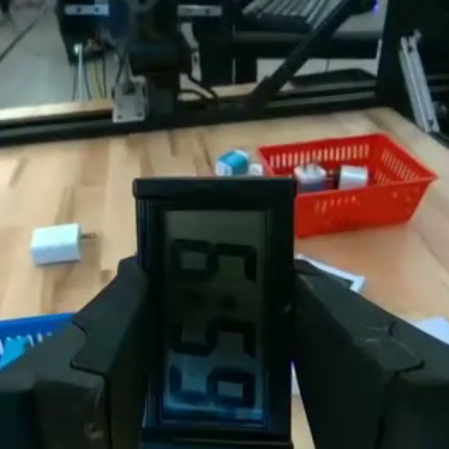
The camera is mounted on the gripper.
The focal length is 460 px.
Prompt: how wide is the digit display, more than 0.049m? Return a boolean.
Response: False

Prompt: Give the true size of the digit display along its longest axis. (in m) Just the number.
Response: 0.042

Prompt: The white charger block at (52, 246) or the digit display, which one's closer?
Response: digit display

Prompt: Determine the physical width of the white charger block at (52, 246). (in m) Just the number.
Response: 0.047

